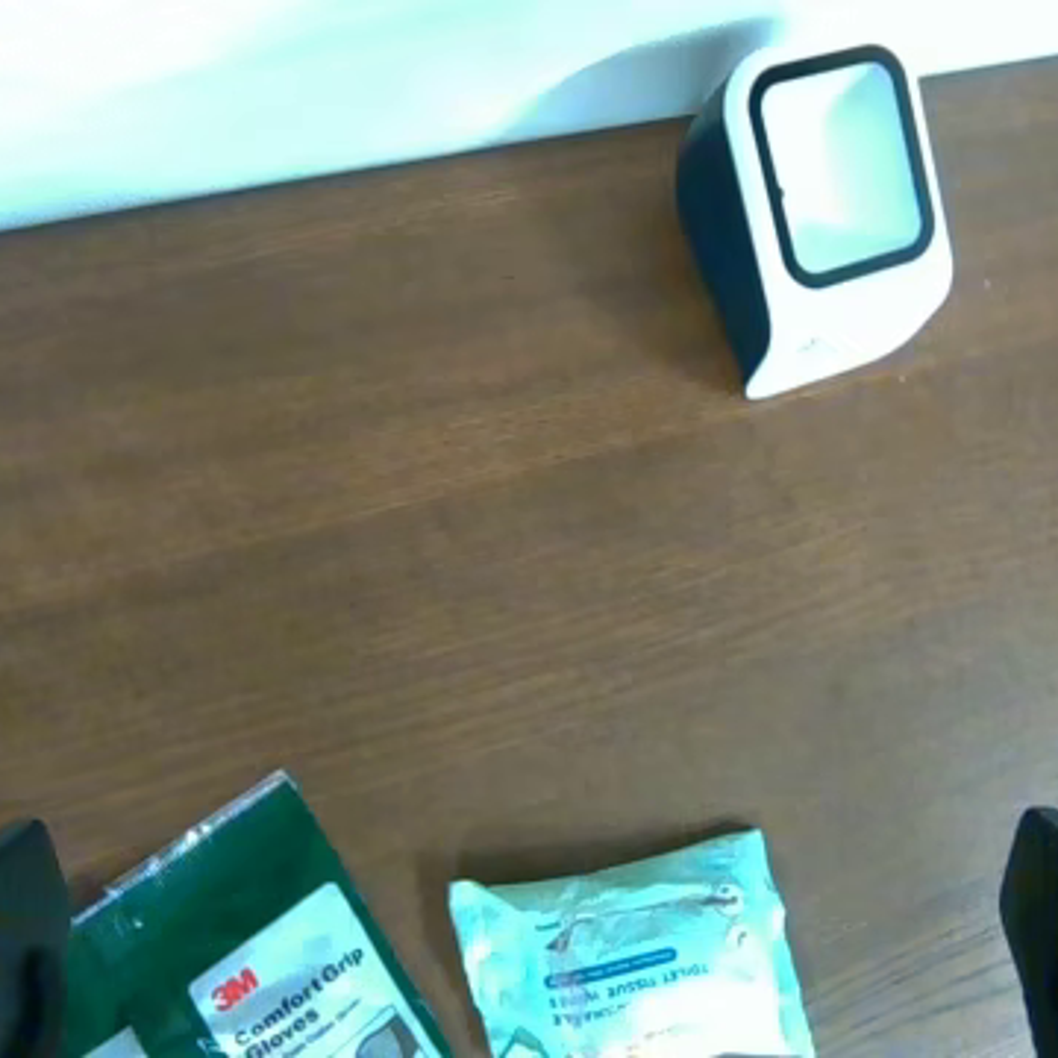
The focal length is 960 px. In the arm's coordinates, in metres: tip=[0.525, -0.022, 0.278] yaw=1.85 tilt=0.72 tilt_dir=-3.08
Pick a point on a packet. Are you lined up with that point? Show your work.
Packet: at (627, 959)
Spot straight below the gripper: (402, 789)
Offset right in the image ~ 0.081 m
Offset up in the image ~ -0.058 m
Image right, in the arm's axes = (cos(yaw), sin(yaw)) = (cos(1.85), sin(1.85)) = (-0.276, 0.961)
Image up, in the arm's axes = (-sin(yaw), cos(yaw)) = (-0.961, -0.276)
Move = offset right * image right + offset up * image up = 0.081 * (-0.276, 0.961) + (-0.058) * (-0.961, -0.276) = (0.033, 0.094) m
New position = tip + move = (0.525, -0.022) + (0.033, 0.094) = (0.558, 0.072) m
Distance to move = sqrt(0.033**2 + 0.094**2) = 0.100 m
Lined up (within 0.02 m)? 0.100 >= 0.02, so no
